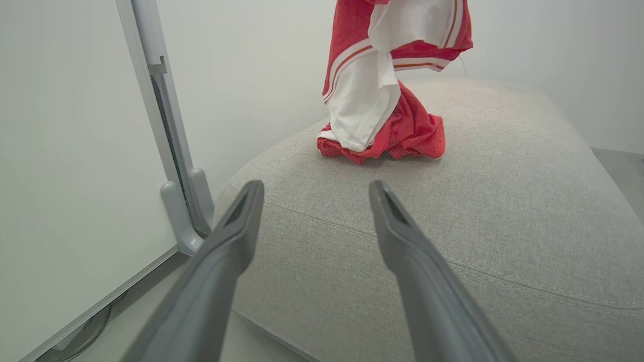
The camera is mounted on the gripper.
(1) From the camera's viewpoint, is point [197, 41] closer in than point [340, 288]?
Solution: nope
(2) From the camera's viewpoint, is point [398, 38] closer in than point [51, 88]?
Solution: yep
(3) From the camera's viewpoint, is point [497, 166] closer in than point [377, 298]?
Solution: nope
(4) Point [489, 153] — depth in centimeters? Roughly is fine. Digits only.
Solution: 38
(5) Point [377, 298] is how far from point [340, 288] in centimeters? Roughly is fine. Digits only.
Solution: 4
